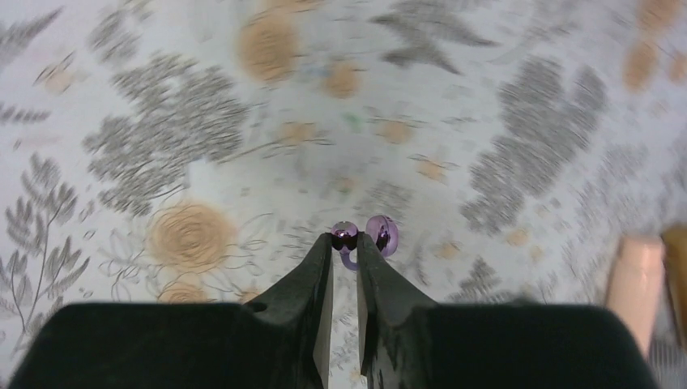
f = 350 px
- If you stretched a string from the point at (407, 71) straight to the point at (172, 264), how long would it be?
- 16.6 cm
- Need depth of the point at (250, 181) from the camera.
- 18.7 cm
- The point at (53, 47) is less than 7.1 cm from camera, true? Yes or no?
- No
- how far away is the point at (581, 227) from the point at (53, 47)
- 34.4 cm
